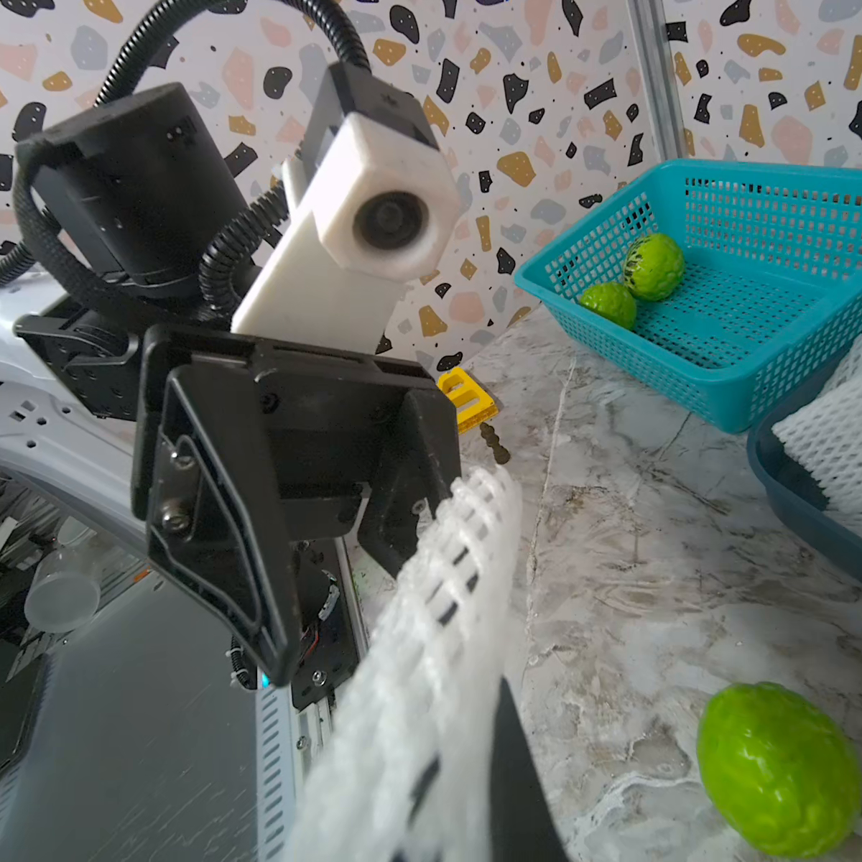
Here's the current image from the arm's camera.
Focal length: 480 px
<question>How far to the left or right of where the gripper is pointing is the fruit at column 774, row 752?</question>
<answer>Right 14.3 cm</answer>
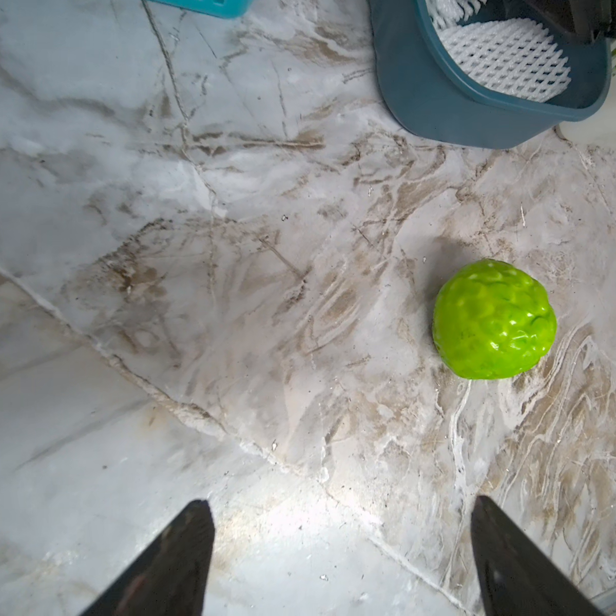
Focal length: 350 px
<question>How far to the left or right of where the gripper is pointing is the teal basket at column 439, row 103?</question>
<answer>Right 5.7 cm</answer>
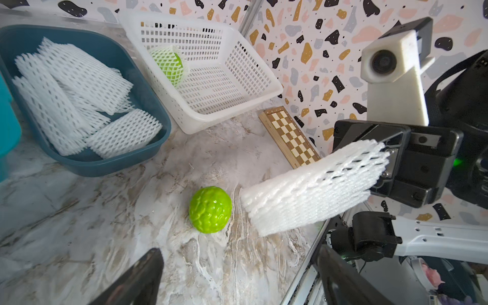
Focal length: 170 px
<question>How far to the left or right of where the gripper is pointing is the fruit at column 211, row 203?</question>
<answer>Left 4.8 cm</answer>
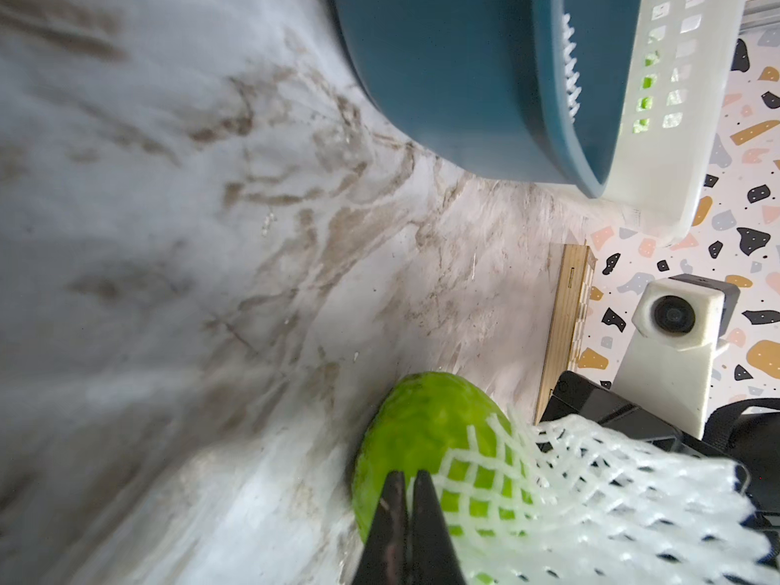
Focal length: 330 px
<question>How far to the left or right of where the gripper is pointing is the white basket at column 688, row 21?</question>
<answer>Right 13.0 cm</answer>
